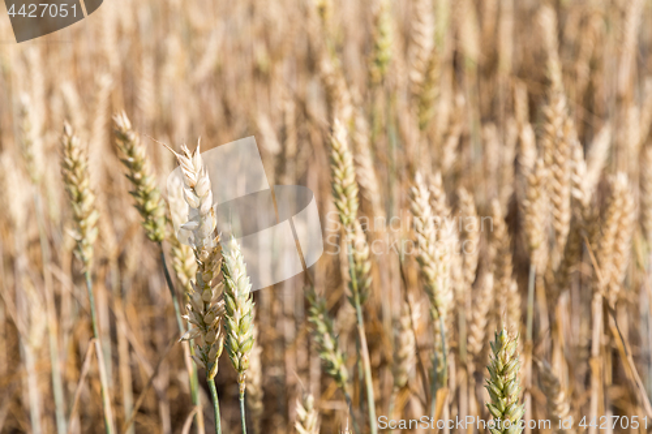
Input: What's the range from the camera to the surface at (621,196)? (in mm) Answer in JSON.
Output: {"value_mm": 362}
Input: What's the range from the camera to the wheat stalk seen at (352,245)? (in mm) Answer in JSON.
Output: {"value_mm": 328}
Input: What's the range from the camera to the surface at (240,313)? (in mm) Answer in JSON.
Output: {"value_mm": 239}
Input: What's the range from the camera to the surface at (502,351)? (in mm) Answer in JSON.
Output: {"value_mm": 258}
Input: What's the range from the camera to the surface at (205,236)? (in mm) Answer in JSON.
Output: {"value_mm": 234}
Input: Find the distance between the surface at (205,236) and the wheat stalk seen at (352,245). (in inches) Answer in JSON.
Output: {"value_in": 4.3}
